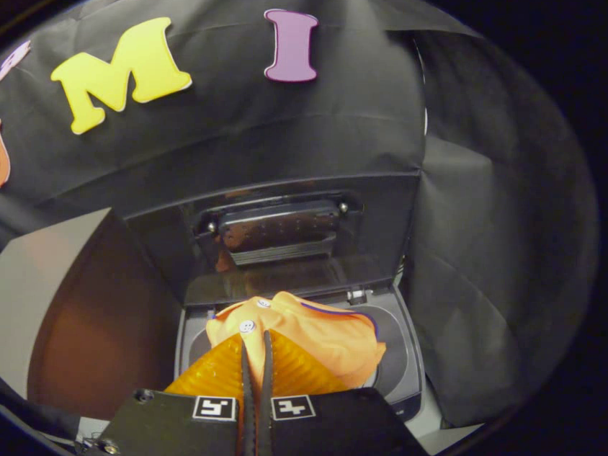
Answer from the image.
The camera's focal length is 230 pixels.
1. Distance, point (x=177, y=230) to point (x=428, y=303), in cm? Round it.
80
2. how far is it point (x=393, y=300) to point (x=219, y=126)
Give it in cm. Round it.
58
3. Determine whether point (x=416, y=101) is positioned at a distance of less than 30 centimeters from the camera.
no
